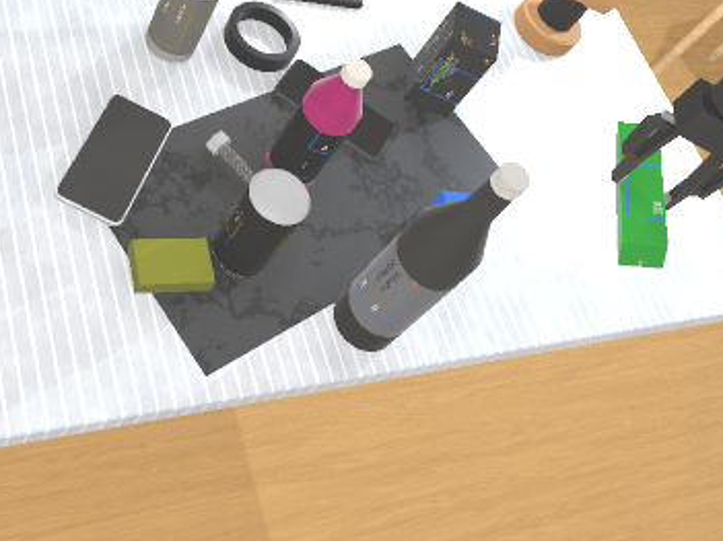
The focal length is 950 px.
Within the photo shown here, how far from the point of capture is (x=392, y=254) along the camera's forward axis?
94.7 cm

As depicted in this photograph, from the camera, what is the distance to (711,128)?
95.6 cm

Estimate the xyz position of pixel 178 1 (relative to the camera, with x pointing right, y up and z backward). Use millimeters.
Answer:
(-207, 303, -1038)

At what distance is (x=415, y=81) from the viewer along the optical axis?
124.5 cm

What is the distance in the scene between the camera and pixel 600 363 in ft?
7.146

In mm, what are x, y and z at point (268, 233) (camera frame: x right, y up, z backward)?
(-94, 38, -947)

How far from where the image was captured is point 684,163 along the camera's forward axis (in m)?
1.468

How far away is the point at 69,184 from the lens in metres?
0.973

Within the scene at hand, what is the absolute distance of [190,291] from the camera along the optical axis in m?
0.988

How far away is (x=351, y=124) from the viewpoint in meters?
1.016

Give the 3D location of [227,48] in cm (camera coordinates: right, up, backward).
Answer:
(-16.9, 28.0, -117.1)

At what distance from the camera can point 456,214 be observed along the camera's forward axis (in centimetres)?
88.4
